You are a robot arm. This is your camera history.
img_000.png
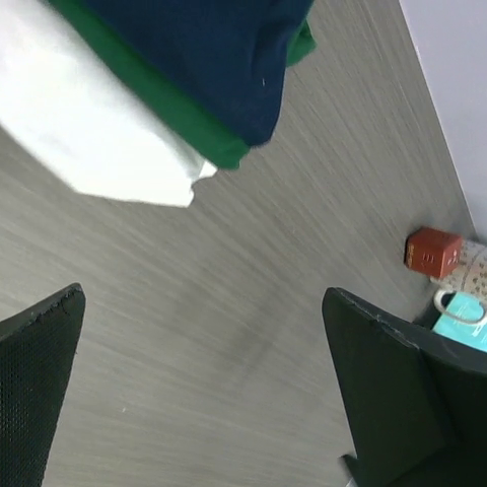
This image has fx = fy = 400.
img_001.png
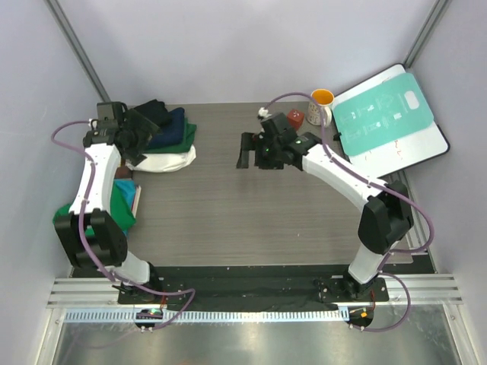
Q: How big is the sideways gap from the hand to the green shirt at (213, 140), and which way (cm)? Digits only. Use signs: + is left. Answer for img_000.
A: -0.3
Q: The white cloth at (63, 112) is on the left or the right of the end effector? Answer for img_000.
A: left
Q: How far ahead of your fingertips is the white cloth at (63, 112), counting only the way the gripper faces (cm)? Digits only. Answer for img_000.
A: 13.9
